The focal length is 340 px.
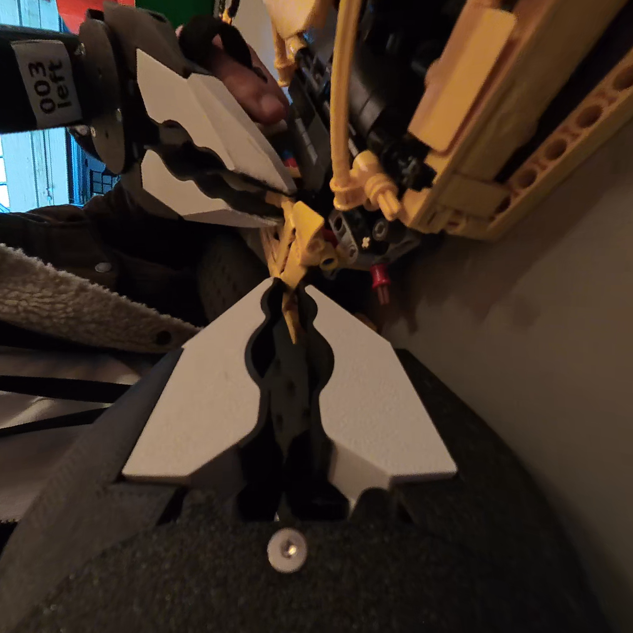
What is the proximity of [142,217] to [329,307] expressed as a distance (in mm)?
329

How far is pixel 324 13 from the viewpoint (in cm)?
8.2

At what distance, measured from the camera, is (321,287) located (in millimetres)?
156

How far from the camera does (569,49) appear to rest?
0.068 metres

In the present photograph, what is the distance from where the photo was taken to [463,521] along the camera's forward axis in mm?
58

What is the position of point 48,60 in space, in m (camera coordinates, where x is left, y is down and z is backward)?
(0.142, -0.135, -0.167)

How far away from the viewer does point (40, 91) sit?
169 mm

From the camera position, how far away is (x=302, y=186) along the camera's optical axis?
135 mm

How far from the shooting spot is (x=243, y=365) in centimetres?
8.8

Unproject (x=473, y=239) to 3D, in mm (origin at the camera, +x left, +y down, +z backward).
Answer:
(-50, -25, -113)

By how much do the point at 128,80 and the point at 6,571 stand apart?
7.89 inches

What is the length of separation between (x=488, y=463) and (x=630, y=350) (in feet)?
0.142

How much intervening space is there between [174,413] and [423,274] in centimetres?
10.0

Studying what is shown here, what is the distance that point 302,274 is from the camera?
13.2 cm

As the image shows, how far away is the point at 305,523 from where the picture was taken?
0.053 metres

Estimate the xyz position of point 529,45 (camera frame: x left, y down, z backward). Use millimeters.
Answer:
(-38, -50, -65)

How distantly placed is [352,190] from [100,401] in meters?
0.282

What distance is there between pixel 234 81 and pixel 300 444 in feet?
0.579
